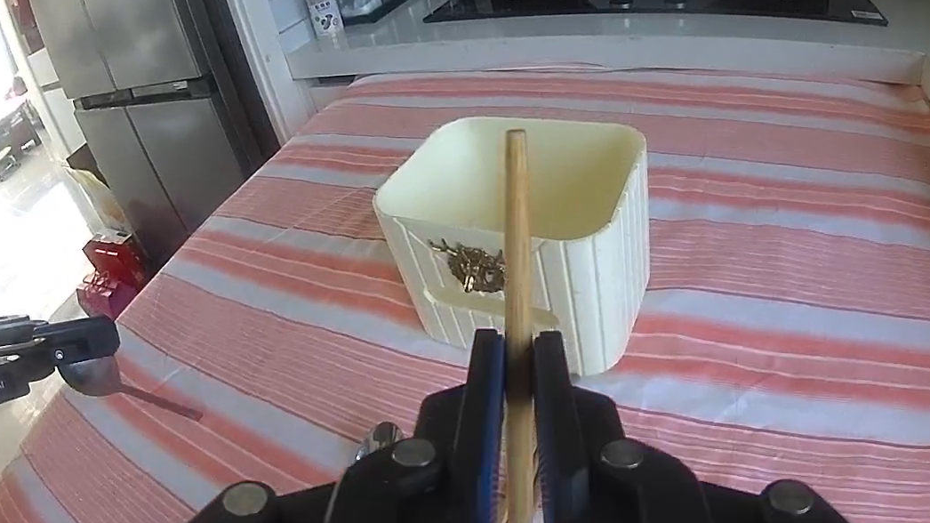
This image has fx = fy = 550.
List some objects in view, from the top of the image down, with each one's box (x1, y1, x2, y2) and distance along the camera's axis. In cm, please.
cream plastic basket: [373, 117, 650, 374]; 41.5 cm
plastic bag: [64, 165, 132, 236]; 162.3 cm

